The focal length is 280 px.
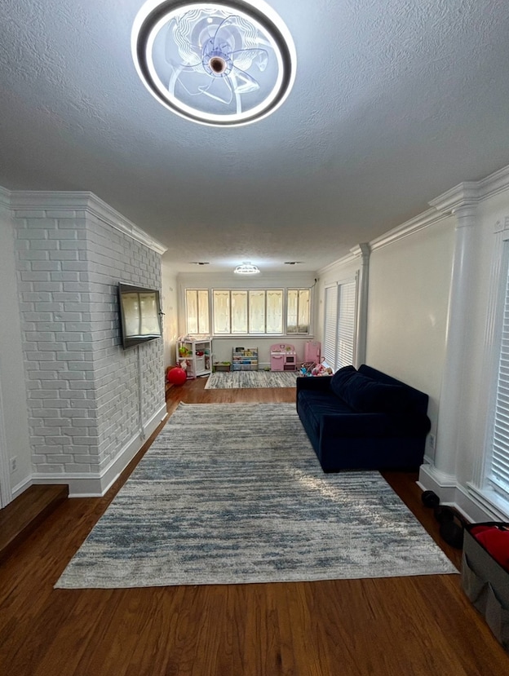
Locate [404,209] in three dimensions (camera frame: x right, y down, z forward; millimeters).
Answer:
(1312, -1124, 2448)

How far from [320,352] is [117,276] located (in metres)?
5.01

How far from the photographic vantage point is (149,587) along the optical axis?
1559 millimetres

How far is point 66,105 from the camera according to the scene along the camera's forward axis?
1164mm

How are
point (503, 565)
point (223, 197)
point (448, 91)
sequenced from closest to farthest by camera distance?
point (448, 91), point (503, 565), point (223, 197)

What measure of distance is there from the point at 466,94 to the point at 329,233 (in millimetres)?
2158

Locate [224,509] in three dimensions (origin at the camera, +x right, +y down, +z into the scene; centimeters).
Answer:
(-23, 132, 216)

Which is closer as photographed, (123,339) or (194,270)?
(123,339)

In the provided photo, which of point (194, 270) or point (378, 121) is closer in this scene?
point (378, 121)

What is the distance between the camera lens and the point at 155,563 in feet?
5.58

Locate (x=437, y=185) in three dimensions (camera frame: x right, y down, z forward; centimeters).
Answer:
(128, -107, 197)

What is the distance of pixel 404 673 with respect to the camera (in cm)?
119

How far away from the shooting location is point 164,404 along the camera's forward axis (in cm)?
403

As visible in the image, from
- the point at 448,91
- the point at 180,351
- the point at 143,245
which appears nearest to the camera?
the point at 448,91

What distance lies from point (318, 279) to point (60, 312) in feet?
18.9

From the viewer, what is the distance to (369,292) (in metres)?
3.93

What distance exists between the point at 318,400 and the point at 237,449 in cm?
116

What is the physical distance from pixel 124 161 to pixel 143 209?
2.73ft

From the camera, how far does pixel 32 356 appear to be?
2.25 m

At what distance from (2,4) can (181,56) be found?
1.63ft

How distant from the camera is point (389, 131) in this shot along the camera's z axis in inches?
51.9

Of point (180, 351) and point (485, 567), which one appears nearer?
point (485, 567)

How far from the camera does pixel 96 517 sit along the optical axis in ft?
6.90
